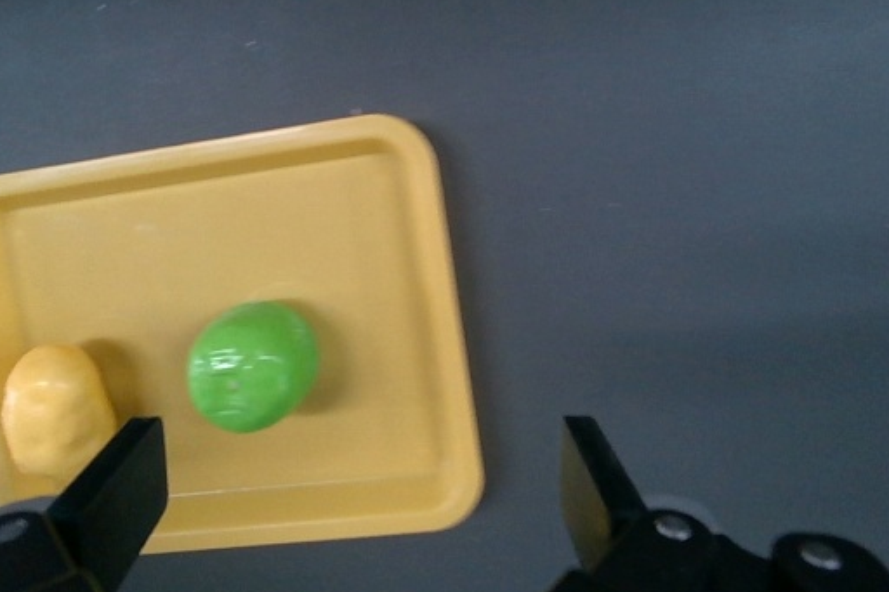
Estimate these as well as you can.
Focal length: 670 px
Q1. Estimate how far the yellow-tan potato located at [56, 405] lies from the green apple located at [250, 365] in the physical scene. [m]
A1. I'd say 0.132 meters.

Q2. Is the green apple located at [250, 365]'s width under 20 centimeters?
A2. yes

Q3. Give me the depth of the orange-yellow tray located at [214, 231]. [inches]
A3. Roughly 17.5 inches.

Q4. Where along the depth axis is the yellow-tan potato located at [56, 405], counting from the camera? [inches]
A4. Estimated at 16.0 inches.

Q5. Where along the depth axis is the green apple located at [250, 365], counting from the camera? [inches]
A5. Around 14.9 inches.

